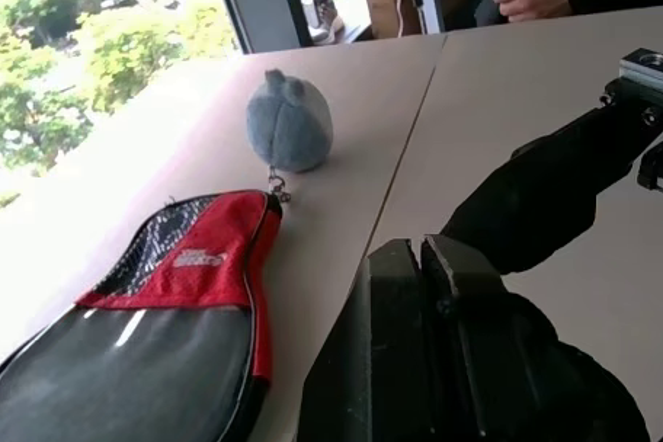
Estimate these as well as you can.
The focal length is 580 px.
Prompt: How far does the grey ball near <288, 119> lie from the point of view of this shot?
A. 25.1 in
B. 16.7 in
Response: B.

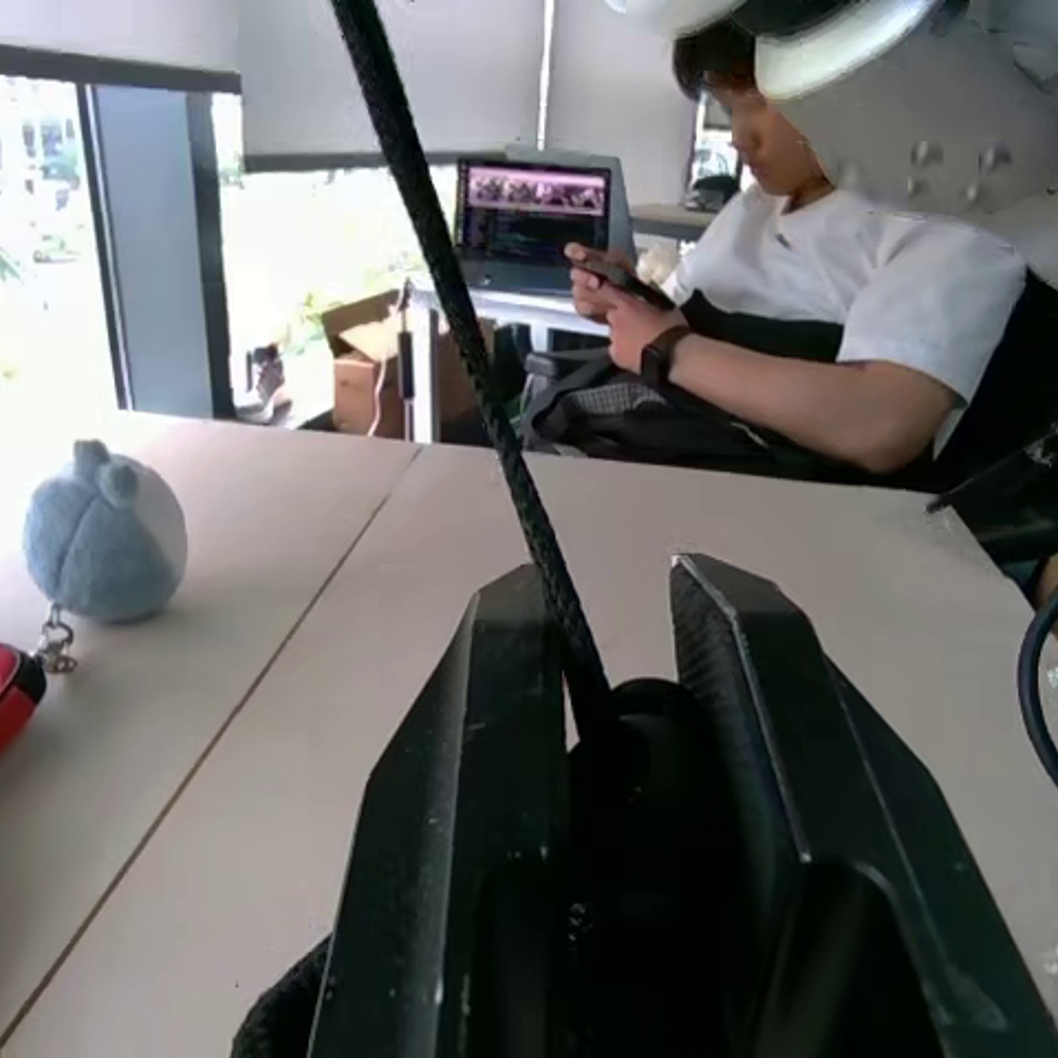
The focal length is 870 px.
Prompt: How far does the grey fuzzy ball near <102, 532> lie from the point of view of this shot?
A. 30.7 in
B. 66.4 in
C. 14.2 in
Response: C.

